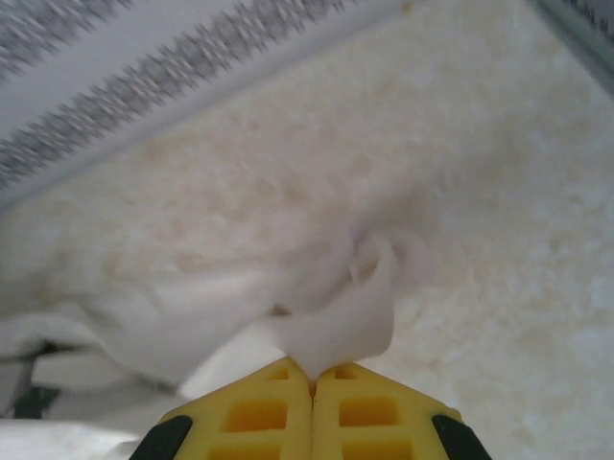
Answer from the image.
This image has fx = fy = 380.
### Roughly how far is the point at [444, 378] from the point at [444, 290] in the actual scene?
Close to 0.076 m.

### Depth-wise, which is further back, the point at [444, 378] or the point at [130, 322]?
The point at [130, 322] is further away.

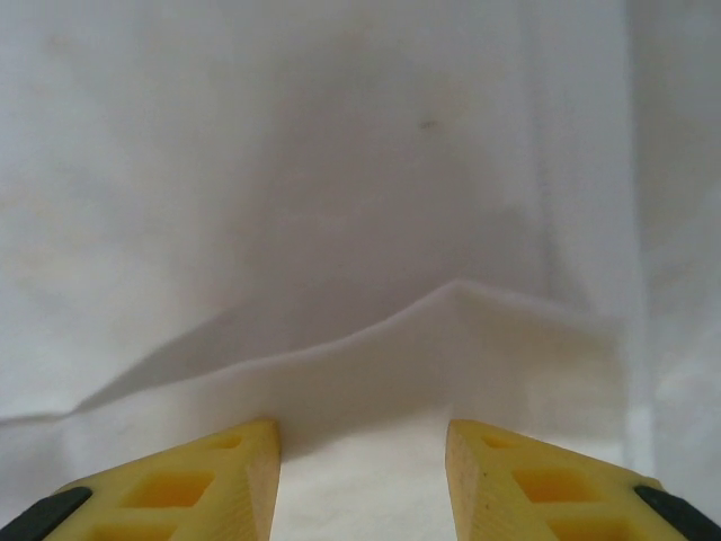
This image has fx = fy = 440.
### Roughly how far is the point at [577, 79] from the point at [655, 140] in the actual scene?
Close to 0.021 m.

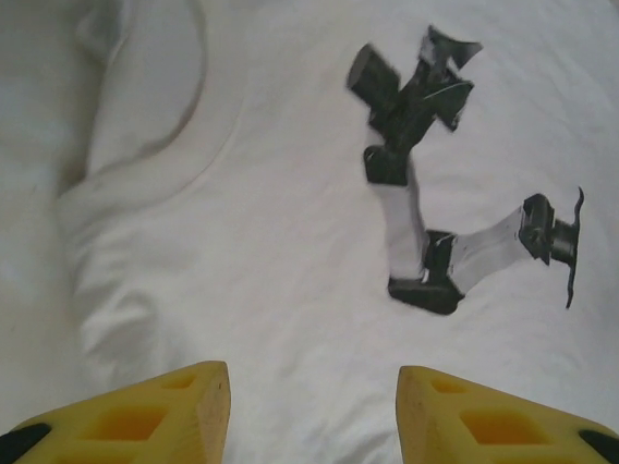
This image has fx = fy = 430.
### Roughly how far is the point at [344, 21] from the point at [153, 108] in the actual scene?
Close to 0.139 m.

